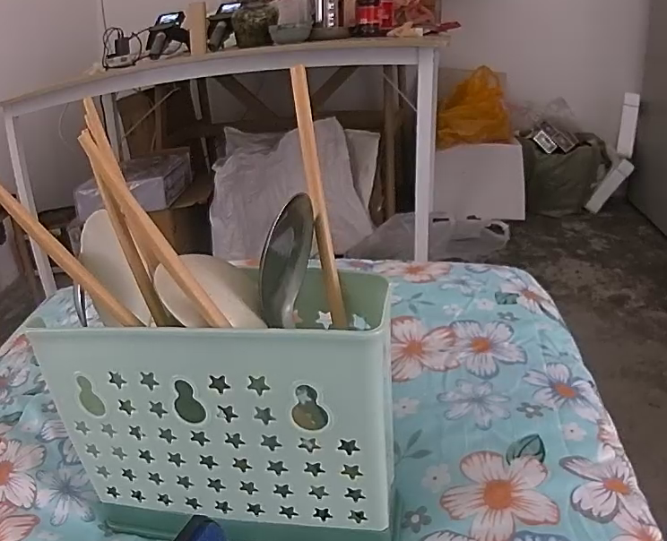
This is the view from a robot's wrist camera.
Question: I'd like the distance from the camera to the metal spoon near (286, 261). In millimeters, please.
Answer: The metal spoon near (286, 261) sits about 253 millimeters away.

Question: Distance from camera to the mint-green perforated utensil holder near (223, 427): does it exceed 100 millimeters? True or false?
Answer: true

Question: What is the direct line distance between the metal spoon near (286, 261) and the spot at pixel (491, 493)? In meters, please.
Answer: Just about 0.175 meters.

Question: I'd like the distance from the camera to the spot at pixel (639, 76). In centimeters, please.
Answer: 205.8 centimeters or so.

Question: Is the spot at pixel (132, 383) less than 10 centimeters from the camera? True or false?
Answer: false

